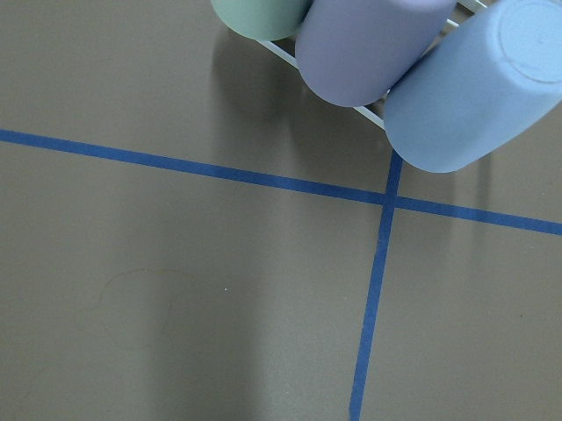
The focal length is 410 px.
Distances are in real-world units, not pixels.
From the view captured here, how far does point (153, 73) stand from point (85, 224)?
14.3 cm

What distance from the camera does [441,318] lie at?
1.122ft

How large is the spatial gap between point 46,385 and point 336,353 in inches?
9.82

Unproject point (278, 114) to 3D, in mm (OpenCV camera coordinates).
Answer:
(-2, -81, 348)

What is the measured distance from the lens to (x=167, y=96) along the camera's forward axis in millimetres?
349

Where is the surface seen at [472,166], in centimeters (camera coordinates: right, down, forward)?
(16.3, -3.7, 34.5)

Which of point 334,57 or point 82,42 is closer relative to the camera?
point 334,57

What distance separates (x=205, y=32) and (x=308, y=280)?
0.231 meters

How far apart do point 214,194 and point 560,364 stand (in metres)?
0.327

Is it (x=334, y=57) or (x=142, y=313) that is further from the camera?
(x=142, y=313)

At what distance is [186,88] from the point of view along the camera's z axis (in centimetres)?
34.9

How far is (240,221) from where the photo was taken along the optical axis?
1.136 feet

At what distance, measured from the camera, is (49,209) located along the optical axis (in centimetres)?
34.8

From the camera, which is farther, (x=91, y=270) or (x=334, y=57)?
(x=91, y=270)

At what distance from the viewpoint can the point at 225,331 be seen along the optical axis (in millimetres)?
344

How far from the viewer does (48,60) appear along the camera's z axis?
351 millimetres

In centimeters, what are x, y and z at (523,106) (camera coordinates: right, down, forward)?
(12.1, -5.1, 20.1)

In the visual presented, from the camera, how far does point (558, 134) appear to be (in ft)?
1.131

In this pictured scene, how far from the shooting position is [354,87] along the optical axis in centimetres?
26.4

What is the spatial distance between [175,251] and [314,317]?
5.17 inches

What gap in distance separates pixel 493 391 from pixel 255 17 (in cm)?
35.0
